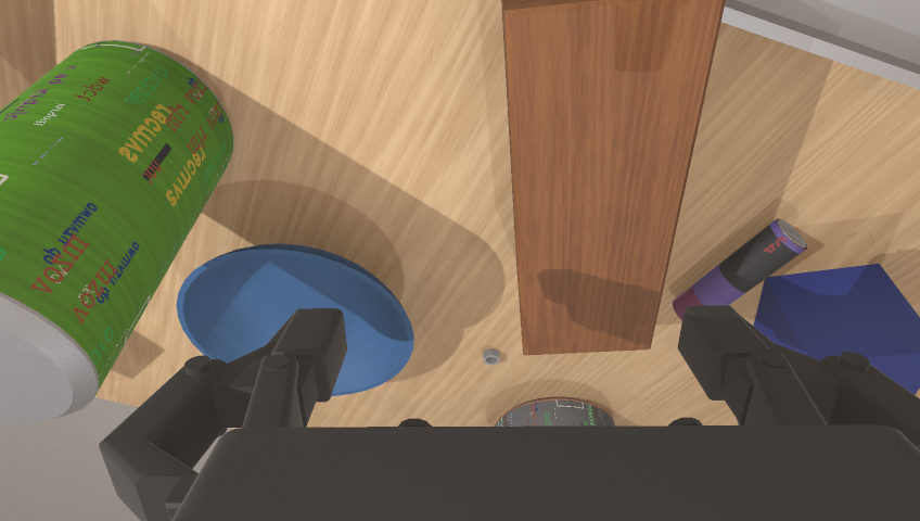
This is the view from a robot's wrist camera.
<question>Give the vertical distance between the gripper's pointing direction and the nut at pixel [492, 356] in the hand-mounted camera view. I need it in inches.</question>
<answer>Down: 4.7 in</answer>
<question>Checking alignment with the block at pixel [600, 160]: does the arm go left or right?</question>
<answer>Right</answer>
<question>Could you work out the full three-part move from my fingertips to the can at pixel [94, 214]? I need it in inches.</question>
<answer>Left: 4.4 in, up: 0.7 in and forward: 1.2 in</answer>
<question>depth of the block at pixel [600, 160]
I need it in inches.</question>
<answer>6.4 in</answer>
